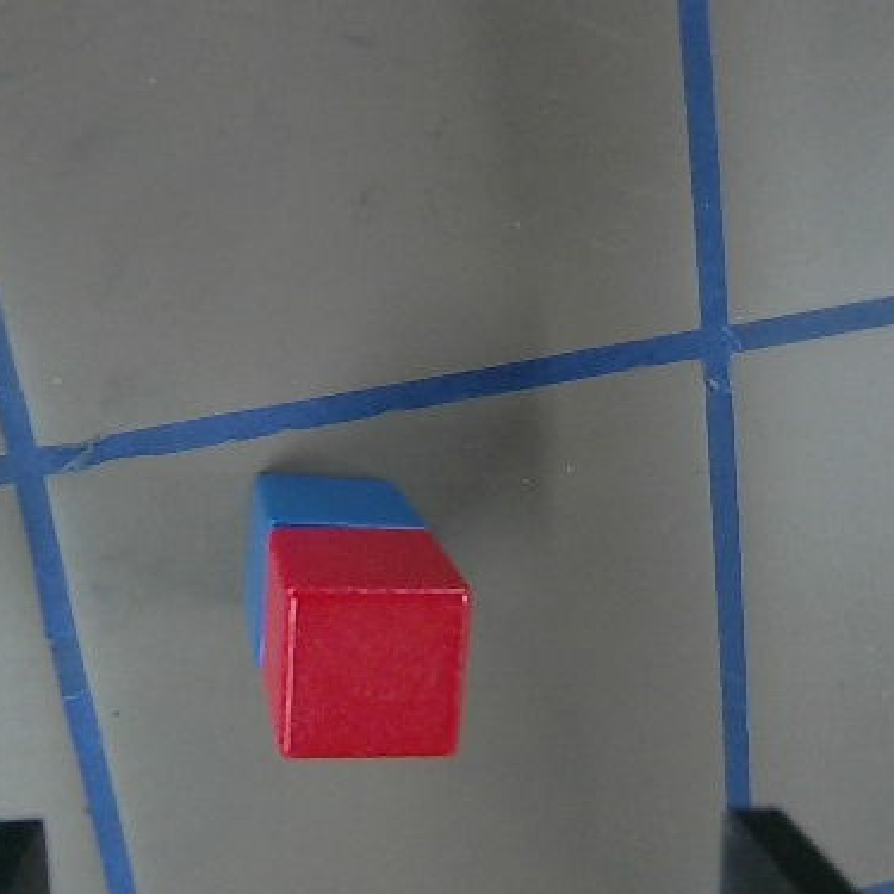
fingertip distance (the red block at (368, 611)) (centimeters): 12
